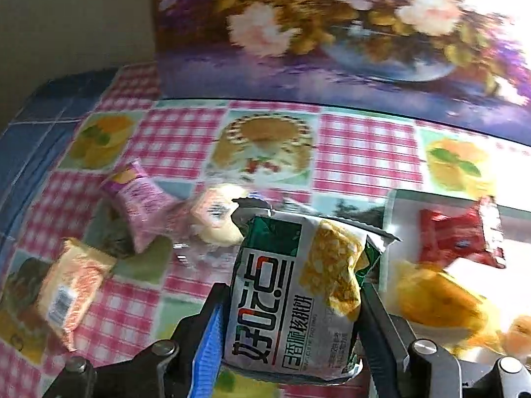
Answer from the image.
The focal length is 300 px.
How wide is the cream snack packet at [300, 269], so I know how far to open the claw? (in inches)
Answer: Roughly 1.8 inches
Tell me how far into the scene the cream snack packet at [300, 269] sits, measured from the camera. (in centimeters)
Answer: Roughly 10.6 centimeters
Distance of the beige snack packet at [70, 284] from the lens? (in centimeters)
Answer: Roughly 22.3 centimeters
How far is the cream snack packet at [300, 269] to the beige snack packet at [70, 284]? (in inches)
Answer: Roughly 9.6 inches
